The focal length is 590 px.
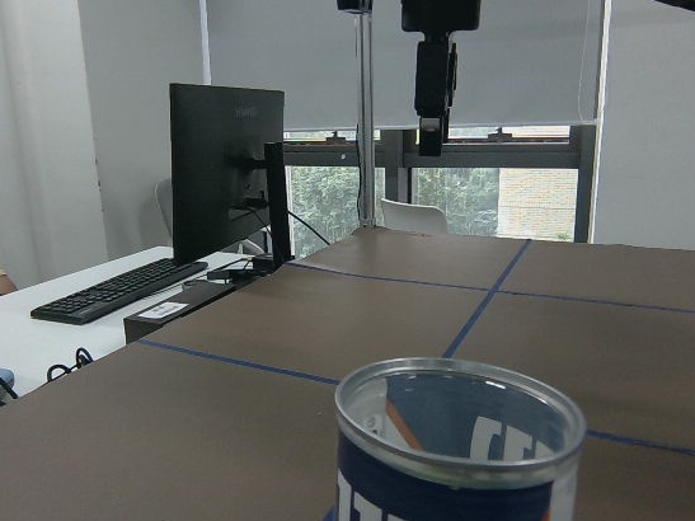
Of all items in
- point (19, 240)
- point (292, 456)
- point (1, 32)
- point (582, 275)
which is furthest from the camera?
point (19, 240)

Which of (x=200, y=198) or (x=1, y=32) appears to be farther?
(x=1, y=32)

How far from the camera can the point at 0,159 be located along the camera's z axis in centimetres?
211.8

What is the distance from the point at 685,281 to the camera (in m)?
1.001

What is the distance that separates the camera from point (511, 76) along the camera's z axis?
208.8 cm

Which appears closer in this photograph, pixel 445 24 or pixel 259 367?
pixel 445 24

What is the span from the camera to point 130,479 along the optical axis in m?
0.495

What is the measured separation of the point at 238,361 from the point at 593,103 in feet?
5.824

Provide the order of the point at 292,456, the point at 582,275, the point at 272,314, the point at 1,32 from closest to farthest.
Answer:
the point at 292,456 → the point at 272,314 → the point at 582,275 → the point at 1,32

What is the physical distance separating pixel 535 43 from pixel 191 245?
1.537 metres

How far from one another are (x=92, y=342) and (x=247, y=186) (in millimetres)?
424

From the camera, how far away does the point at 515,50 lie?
2059 millimetres

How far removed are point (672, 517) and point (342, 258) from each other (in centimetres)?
79.9

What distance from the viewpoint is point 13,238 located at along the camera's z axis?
2211mm

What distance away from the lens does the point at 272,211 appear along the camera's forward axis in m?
1.206

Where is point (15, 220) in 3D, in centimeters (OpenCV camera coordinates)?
(-126.1, -15.2, 219.3)

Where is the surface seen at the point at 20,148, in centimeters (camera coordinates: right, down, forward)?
(-120.1, -41.4, 211.8)

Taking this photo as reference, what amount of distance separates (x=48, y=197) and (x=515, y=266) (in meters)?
1.756

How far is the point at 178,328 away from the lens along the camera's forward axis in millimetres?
829

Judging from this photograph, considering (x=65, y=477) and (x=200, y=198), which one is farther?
(x=200, y=198)

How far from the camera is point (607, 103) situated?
204.2 cm

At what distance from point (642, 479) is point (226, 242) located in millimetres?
841

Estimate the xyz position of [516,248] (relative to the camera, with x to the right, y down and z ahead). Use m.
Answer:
(0.347, -0.025, 1.228)
